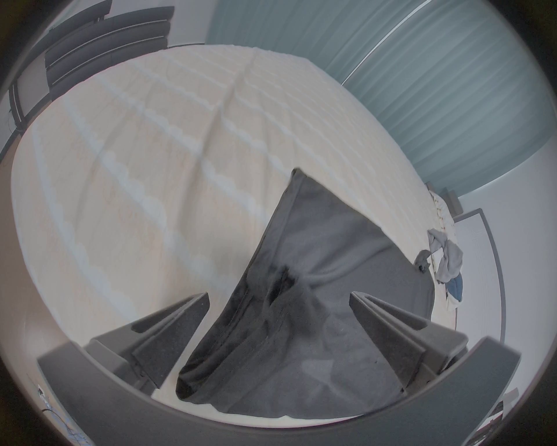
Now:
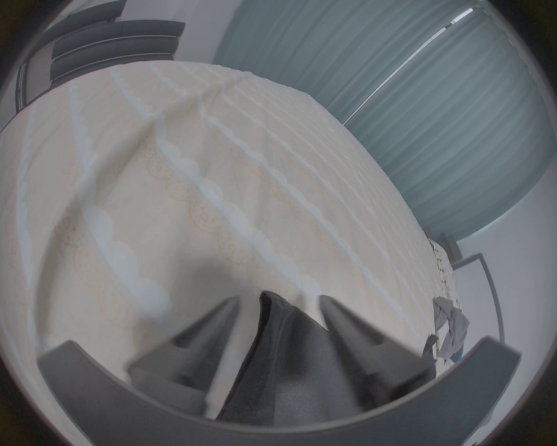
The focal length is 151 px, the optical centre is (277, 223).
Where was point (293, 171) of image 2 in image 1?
[305, 113]
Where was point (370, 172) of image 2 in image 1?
[364, 122]
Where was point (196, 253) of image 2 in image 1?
[272, 135]
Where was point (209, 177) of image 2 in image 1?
[267, 111]
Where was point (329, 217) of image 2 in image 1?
[328, 136]
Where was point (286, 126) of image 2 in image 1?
[295, 88]
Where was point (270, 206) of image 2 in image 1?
[297, 126]
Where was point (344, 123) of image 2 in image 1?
[343, 82]
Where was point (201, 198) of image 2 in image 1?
[267, 118]
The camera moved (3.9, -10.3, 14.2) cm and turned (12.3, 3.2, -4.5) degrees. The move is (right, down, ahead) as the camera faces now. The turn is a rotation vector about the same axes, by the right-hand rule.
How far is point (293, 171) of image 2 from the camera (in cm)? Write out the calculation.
Match in image 1: (305, 113)
Lens distortion: too large to triangulate
Estimated depth: about 18.7 cm
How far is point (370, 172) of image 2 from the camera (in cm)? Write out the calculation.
Match in image 1: (364, 122)
Lens distortion: too large to triangulate
Estimated depth: about 48.8 cm
